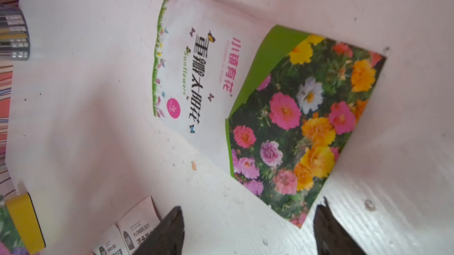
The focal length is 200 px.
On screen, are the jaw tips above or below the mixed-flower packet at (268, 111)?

below

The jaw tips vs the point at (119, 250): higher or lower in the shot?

higher

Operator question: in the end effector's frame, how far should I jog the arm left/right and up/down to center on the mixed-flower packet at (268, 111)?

right: 0.010 meters, up: 0.030 meters

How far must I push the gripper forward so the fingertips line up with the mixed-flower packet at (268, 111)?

0.045 meters

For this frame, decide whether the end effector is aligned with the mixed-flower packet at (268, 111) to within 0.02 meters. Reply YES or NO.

NO

